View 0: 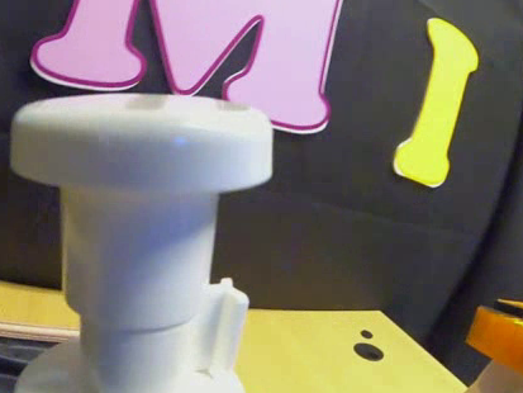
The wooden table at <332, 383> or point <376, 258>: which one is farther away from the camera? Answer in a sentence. Of the wooden table at <332, 383> and point <376, 258>, the one sitting further away is point <376, 258>.
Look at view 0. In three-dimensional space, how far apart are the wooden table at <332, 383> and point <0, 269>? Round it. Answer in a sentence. The real-world distance between the wooden table at <332, 383> and point <0, 269> is approximately 0.50 metres.
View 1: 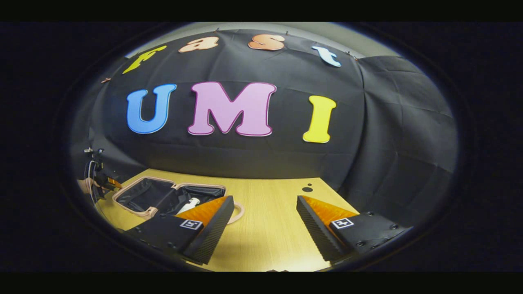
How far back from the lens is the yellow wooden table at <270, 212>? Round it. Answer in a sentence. The yellow wooden table at <270, 212> lies at roughly 0.42 metres from the camera.
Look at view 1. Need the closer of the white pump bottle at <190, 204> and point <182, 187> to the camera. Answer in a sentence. In the depth comparison of the white pump bottle at <190, 204> and point <182, 187>, the closer one is the white pump bottle at <190, 204>.
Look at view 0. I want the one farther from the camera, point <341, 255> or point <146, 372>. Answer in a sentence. Measured from the camera, the farther of point <341, 255> and point <146, 372> is point <341, 255>.
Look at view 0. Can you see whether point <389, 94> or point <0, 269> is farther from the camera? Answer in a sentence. Of point <389, 94> and point <0, 269>, the one with the larger depth is point <389, 94>.
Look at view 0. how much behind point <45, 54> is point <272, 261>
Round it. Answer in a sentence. Point <272, 261> is more remote from the camera than point <45, 54> by 0.27 metres.
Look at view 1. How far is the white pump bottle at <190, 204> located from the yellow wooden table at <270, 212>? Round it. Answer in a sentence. The white pump bottle at <190, 204> and the yellow wooden table at <270, 212> are 0.29 metres apart.
